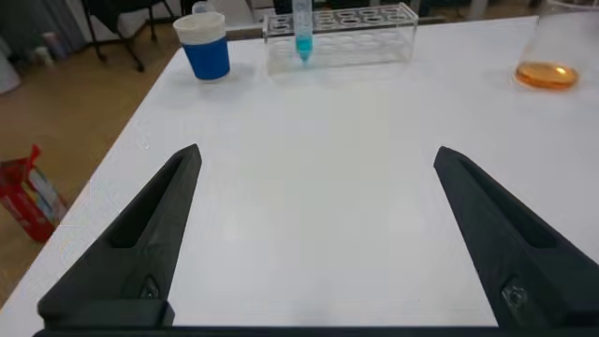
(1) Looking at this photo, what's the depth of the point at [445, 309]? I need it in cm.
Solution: 22 cm
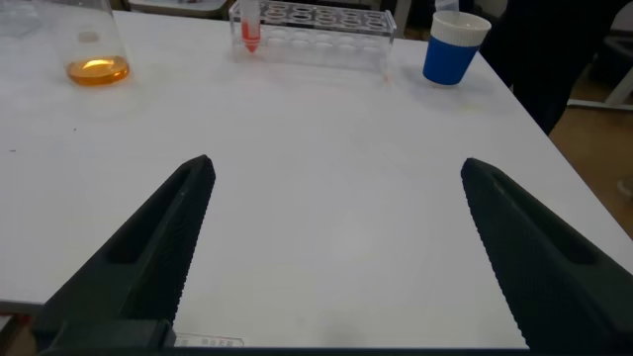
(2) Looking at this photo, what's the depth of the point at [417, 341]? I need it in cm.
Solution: 22 cm
